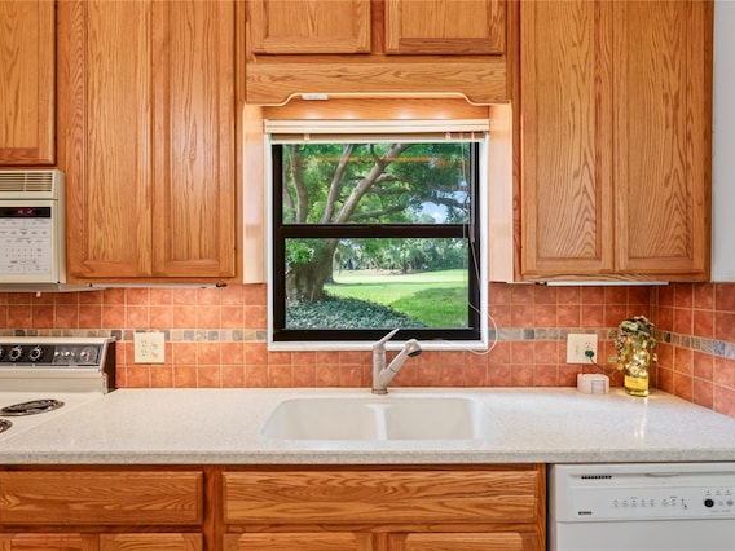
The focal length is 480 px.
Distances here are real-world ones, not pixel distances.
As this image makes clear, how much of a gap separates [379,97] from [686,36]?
1050 mm

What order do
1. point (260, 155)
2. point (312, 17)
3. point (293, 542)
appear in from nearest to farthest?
point (293, 542), point (312, 17), point (260, 155)

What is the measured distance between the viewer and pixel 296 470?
4.26ft

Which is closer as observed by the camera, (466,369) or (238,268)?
(238,268)

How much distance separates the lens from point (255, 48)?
5.24 feet

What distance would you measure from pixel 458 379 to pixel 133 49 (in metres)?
1.71

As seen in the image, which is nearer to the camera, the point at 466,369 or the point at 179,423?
the point at 179,423

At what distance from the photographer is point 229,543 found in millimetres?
1293

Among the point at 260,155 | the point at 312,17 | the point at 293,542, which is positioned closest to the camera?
the point at 293,542

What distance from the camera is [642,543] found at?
1297 millimetres

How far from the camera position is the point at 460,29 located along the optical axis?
63.1 inches

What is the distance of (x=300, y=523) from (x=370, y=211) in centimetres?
126

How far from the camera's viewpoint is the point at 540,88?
5.25ft

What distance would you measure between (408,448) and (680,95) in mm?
1450

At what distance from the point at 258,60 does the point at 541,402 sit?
5.13ft

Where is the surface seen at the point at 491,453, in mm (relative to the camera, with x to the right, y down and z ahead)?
(333, 480, 1292)

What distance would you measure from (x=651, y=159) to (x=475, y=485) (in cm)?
120

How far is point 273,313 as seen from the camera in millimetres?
2044

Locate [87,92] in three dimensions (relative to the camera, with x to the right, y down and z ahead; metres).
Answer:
(-0.95, -0.62, 1.61)

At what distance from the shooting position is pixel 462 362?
1974mm

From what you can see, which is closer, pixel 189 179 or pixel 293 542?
pixel 293 542

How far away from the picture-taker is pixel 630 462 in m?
1.31

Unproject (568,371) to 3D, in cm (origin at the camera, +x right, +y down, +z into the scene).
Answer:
(83, 40, 198)
